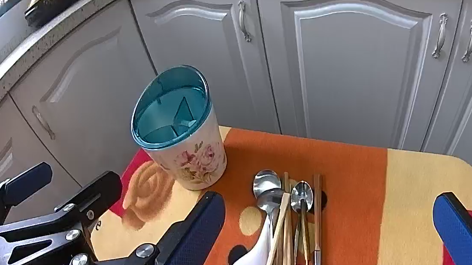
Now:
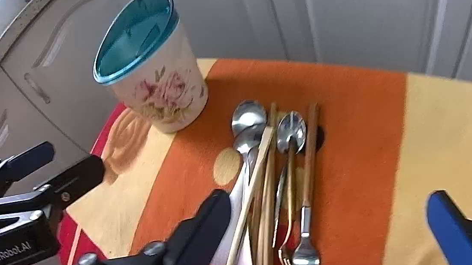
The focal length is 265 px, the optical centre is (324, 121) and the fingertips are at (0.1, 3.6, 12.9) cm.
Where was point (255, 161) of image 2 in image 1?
[277, 218]
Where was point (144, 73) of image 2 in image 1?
[187, 146]
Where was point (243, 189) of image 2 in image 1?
[268, 240]
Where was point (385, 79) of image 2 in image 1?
[370, 154]
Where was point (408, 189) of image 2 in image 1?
[389, 237]
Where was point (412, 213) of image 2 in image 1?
[393, 254]
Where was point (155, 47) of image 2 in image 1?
[196, 125]
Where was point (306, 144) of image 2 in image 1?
[314, 205]
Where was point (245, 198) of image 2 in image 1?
[271, 246]
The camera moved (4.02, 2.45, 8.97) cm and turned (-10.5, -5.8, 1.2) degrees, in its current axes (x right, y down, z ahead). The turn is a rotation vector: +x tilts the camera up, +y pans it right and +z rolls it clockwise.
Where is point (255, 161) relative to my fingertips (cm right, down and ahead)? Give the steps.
Same point in image 1: (277, 218)
Lens distortion: small
Corrected for the turn = (277, 218) rotated by (10.5, 5.8, -1.2) degrees = (307, 166)
Shift in x = 307 − 255 = 52 px
Pixels from centre = 307 − 324 = -17 px
Depth = (focal length × move right − pixels from centre × move ahead) ÷ shift = (265 × 4.02 − (-17) × 8.97) ÷ 52 = (1065.3 − (-152.49)) ÷ 52 = 1217.79 ÷ 52 = 23.4 cm
Right of the camera ≈ -6.3 cm
Down from the camera ≈ 3.7 cm
Offset = (right, down, depth) − fingertips = (-6.3, 3.7, 23.4) − (0.1, 3.6, 12.9) = (-6.4, 0.1, 10.5) cm
Between the fingers? no
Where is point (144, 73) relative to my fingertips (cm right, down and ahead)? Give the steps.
Same point in image 1: (187, 146)
Lens distortion: too large to triangulate
Estimated depth ≈ 20.8 cm
Right of the camera ≈ -17.2 cm
Down from the camera ≈ -4.6 cm
Offset = (right, down, depth) − fingertips = (-17.2, -4.6, 20.8) − (0.1, 3.6, 12.9) = (-17.3, -8.2, 7.9) cm
Between the fingers? no
